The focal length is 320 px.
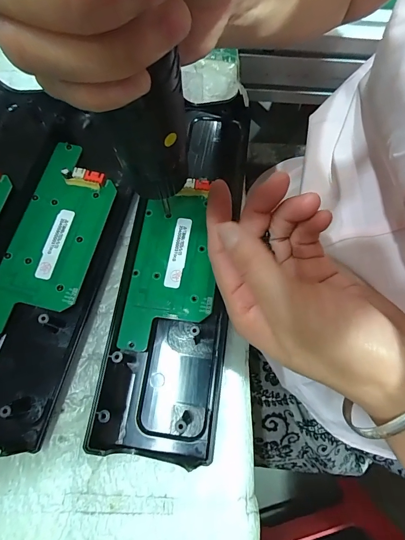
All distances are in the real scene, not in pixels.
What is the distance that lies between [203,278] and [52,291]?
3.74 inches

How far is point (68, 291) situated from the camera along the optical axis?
20.2 cm

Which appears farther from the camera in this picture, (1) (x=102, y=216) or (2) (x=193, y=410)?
(1) (x=102, y=216)

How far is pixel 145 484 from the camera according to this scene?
0.596 feet

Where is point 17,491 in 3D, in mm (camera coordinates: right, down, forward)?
(-101, 121, 177)

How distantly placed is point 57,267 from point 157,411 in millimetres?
110

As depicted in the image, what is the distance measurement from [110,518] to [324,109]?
33.2 cm

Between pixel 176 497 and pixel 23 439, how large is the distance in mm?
92

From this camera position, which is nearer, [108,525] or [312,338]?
[312,338]

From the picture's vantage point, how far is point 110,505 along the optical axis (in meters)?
0.178

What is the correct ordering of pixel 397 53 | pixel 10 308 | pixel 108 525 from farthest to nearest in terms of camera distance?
pixel 10 308, pixel 108 525, pixel 397 53

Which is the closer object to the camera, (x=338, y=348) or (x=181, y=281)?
(x=338, y=348)

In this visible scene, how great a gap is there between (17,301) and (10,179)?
89 mm

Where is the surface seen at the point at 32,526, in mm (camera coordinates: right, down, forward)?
(-91, 138, 173)

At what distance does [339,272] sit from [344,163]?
0.082 m

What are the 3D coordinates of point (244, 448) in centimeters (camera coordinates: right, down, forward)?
(2.5, 10.5, 19.0)

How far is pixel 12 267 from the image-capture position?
205 millimetres

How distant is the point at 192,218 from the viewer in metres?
0.220

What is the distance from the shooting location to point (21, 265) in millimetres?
206

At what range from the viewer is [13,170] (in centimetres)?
22.7

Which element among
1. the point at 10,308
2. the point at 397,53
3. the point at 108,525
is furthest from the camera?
the point at 10,308

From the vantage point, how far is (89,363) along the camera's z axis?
201 mm

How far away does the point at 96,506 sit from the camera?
0.178 meters
